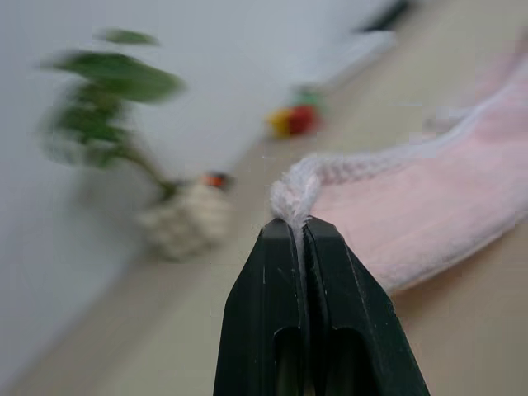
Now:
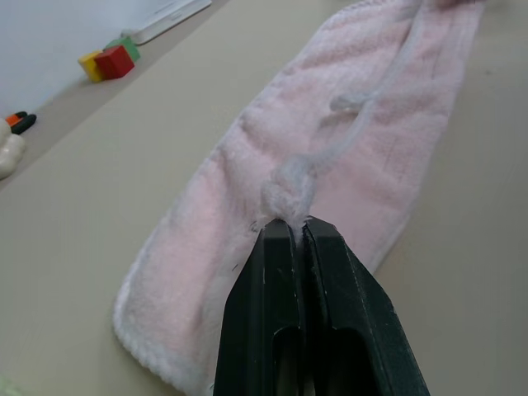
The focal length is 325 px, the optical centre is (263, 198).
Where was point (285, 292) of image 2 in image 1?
on the gripper
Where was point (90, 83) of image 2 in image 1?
[276, 140]
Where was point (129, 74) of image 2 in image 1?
[319, 131]
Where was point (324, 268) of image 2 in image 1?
on the gripper
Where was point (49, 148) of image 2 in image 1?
[254, 214]
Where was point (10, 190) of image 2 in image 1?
[224, 259]
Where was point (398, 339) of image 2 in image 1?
on the gripper
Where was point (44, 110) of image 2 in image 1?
[238, 167]
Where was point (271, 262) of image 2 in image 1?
on the gripper
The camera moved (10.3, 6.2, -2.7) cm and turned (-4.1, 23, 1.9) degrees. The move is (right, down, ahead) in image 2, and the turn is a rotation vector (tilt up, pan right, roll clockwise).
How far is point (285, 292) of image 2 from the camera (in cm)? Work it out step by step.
Match in image 1: it moves with the camera, so can't triangulate
Estimated depth ≈ 6.2 cm
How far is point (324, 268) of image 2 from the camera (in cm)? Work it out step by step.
Match in image 1: it moves with the camera, so can't triangulate
Estimated depth ≈ 6.7 cm
